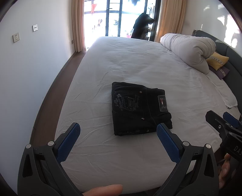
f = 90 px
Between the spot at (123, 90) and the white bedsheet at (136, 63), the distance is 0.35 metres.
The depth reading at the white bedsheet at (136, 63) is 0.66 metres.
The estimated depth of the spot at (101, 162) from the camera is 0.23 metres.
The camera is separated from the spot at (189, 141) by 0.27 metres.
